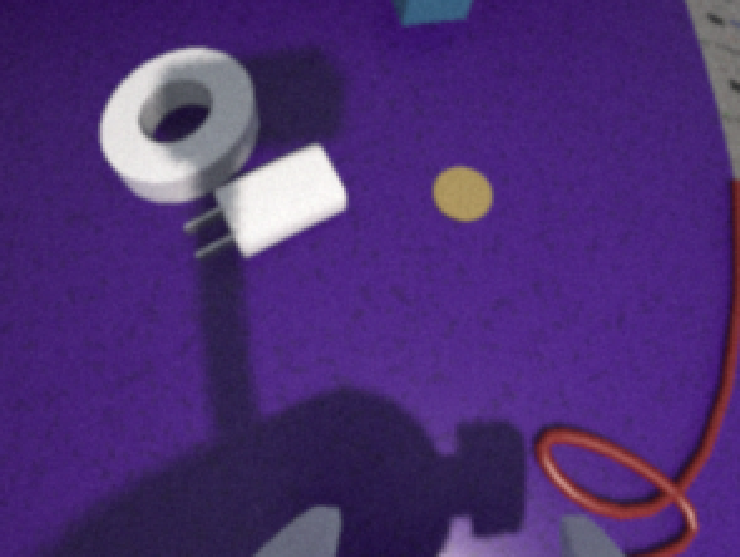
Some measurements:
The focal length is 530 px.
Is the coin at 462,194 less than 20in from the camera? Yes.
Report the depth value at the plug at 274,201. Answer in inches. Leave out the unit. 7.6
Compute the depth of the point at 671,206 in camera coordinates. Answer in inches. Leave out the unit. 8.9
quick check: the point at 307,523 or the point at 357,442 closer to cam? point at 307,523
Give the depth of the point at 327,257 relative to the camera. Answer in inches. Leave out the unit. 8.2
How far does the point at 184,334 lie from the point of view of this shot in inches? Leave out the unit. 7.7
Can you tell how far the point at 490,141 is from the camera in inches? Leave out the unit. 9.0
